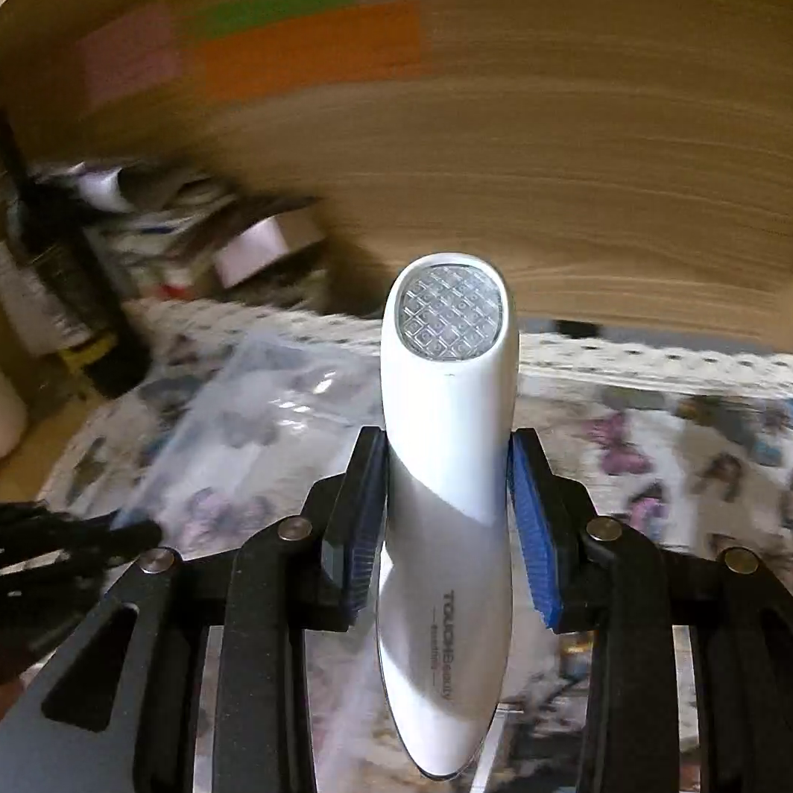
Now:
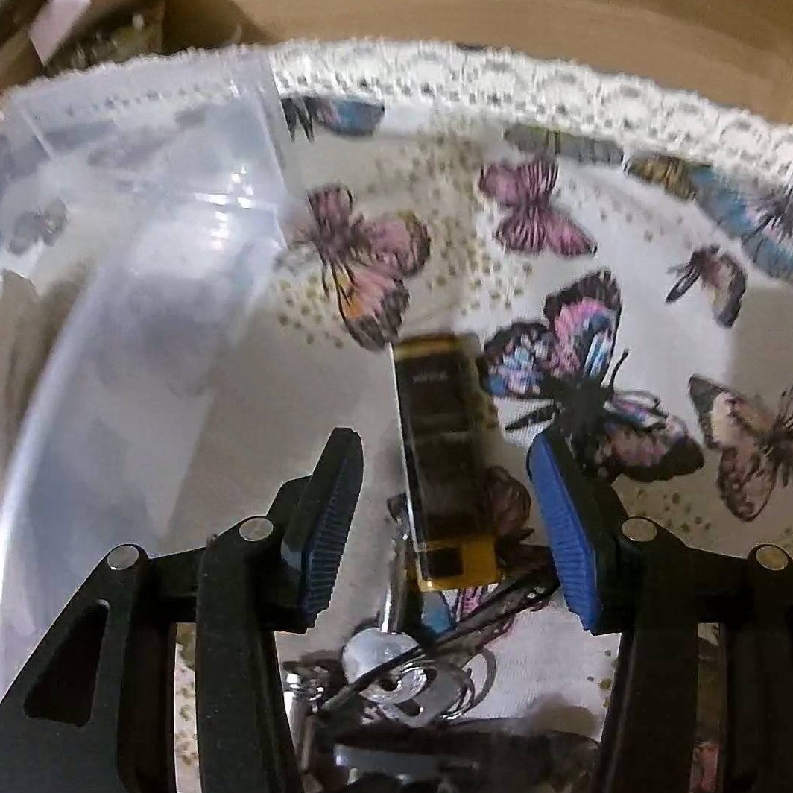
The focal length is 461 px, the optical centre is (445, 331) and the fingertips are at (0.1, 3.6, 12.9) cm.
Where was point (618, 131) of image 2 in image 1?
[666, 384]
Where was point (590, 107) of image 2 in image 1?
[648, 371]
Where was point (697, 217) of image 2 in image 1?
[714, 435]
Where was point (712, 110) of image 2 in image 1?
[727, 357]
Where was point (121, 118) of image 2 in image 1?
[311, 352]
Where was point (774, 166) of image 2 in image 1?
[767, 386]
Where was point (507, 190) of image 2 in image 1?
[603, 435]
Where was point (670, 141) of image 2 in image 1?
[698, 385]
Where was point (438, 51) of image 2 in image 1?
[553, 338]
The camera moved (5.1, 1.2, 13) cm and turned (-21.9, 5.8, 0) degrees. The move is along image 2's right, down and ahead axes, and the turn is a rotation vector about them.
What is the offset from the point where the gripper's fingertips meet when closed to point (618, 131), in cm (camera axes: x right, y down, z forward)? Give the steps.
Match in image 1: (666, 384)
Lens distortion: too large to triangulate
Depth ~ 19.4 cm
Right of the camera ~ 8.3 cm
Down from the camera ~ -9.5 cm
Offset = (right, down, depth) - fingertips = (8.3, -9.5, 19.4) - (0.1, 3.6, 12.9) = (8.2, -13.1, 6.5) cm
Between the fingers? no
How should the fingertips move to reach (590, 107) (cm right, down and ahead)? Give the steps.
Match in image 1: (648, 371)
Lens distortion: too large to triangulate
Depth ~ 19.3 cm
Right of the camera ~ 6.9 cm
Down from the camera ~ -10.6 cm
Offset = (right, down, depth) - fingertips = (6.9, -10.6, 19.3) - (0.1, 3.6, 12.9) = (6.8, -14.2, 6.4) cm
Between the fingers? no
